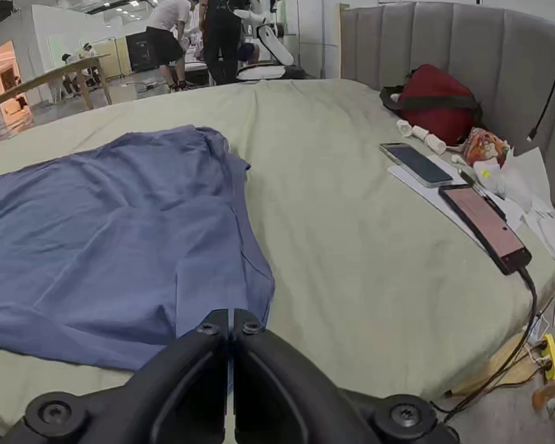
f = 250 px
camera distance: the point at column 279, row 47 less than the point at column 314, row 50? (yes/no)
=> Yes
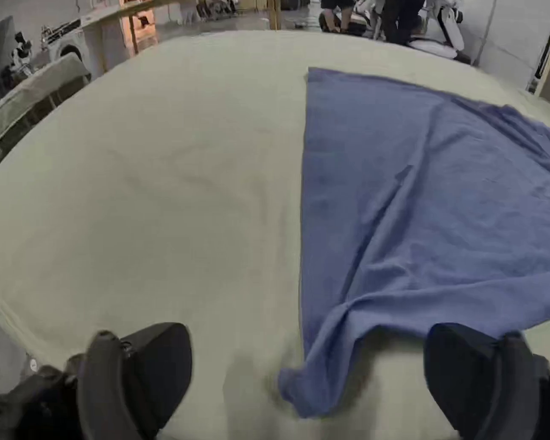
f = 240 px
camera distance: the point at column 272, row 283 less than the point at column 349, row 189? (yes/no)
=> Yes
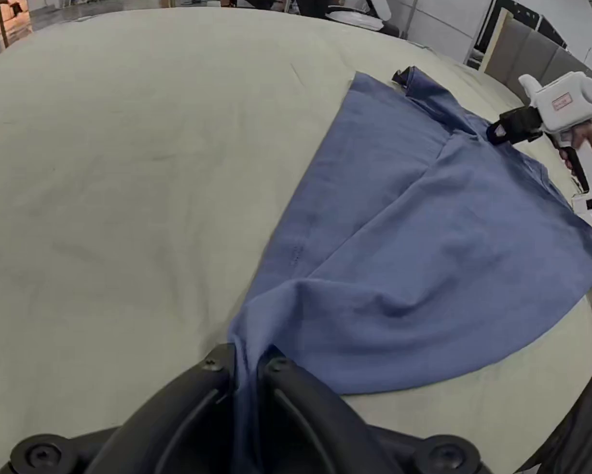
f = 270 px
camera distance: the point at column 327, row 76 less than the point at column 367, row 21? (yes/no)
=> Yes
